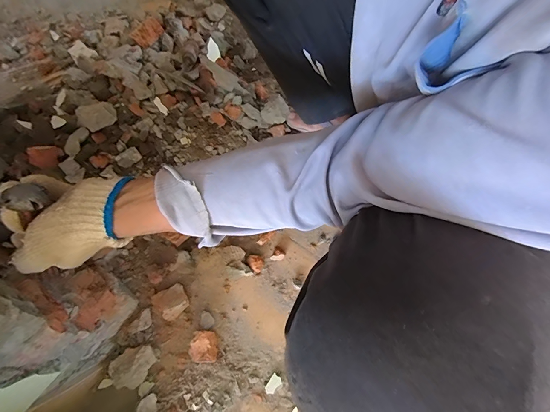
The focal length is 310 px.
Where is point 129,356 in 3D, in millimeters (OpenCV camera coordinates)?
(-209, 217, 438)

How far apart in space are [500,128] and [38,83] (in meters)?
0.917

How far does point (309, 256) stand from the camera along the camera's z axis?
52.5 cm

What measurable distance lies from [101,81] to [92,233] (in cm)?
48.8

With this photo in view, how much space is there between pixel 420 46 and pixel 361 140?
7.5 cm

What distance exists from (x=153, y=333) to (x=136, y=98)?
0.418 m

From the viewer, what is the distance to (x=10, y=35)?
2.689ft

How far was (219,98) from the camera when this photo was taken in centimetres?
62.7

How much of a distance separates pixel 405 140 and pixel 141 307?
18.24 inches

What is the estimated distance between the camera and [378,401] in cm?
11.5

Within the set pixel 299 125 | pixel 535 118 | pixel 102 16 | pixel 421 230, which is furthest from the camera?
pixel 102 16

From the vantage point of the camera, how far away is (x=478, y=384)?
4.40 inches

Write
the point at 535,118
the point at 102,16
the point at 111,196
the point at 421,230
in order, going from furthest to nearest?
the point at 102,16
the point at 111,196
the point at 421,230
the point at 535,118

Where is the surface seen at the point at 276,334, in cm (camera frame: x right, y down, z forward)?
(0.3, 20.0, 47.4)

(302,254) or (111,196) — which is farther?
(302,254)

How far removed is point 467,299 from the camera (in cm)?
13.0

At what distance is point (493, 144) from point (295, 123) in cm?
51.9

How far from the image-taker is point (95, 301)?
16.69 inches

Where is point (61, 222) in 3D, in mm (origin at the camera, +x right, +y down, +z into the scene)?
(-181, 14, 259)

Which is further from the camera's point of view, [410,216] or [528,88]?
[410,216]

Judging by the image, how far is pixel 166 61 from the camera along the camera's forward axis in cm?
65.4

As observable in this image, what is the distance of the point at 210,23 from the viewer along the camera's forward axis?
795 millimetres
